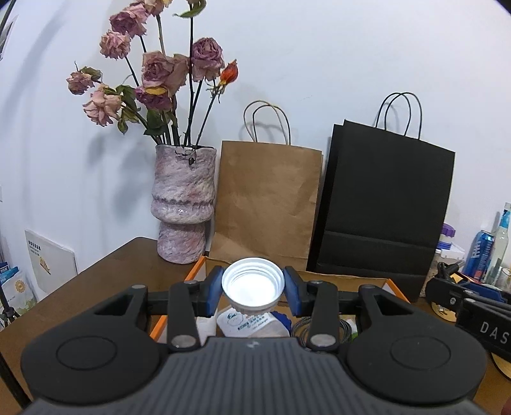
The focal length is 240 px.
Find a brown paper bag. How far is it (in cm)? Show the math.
Pixel: (266, 207)
Edge pixels: (218, 178), (317, 189)
Apparent size = sqrt((317 - 218)^2 + (189 - 178)^2) = 100 px
Physical size ≈ 20.3 cm
Depth = focal length * physical size / apparent size = 240 * 20.3 / 100 = 48.7 cm
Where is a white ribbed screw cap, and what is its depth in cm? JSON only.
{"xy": [252, 289], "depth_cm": 12.7}
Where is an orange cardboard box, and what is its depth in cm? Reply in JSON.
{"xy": [195, 270], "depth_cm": 33.2}
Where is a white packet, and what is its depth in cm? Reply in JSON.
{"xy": [252, 323], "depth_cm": 26.6}
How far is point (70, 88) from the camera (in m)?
0.347
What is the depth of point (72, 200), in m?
0.630
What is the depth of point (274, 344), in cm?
5.8
